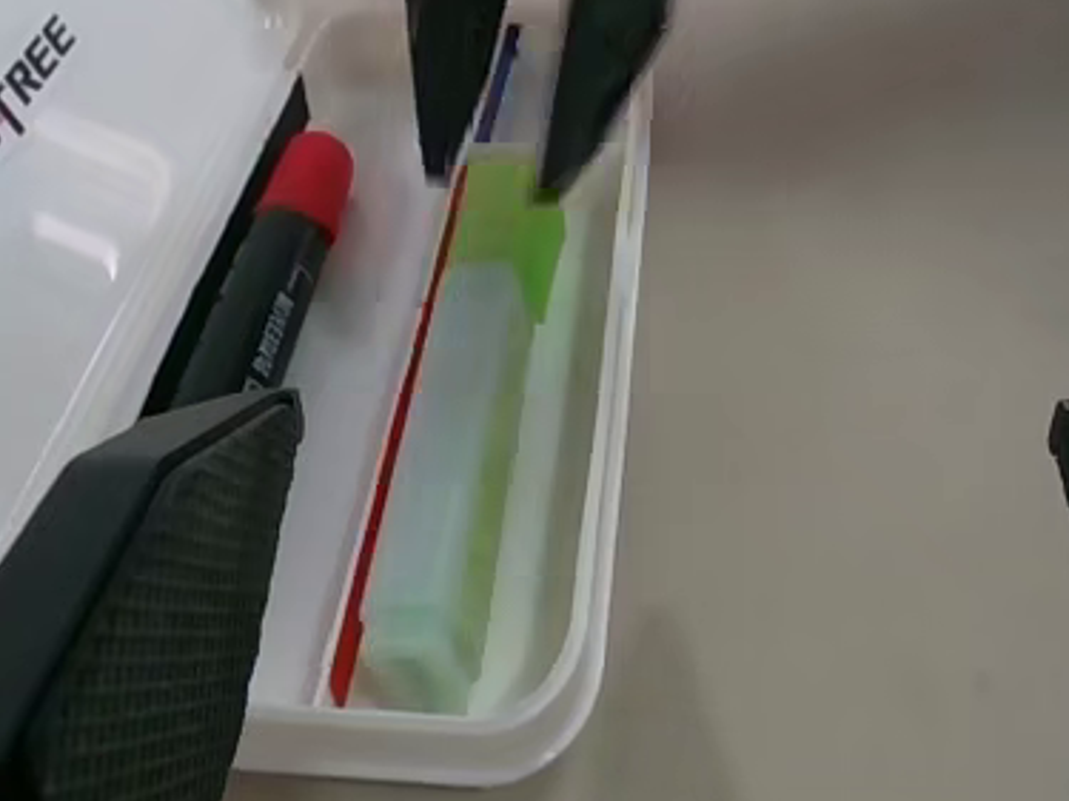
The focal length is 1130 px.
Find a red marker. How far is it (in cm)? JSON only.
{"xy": [266, 277], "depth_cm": 23.8}
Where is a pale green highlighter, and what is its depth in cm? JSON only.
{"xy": [457, 494], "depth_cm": 20.4}
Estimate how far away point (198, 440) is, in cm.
8.2
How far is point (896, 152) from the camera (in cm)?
26.9
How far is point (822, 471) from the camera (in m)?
0.209
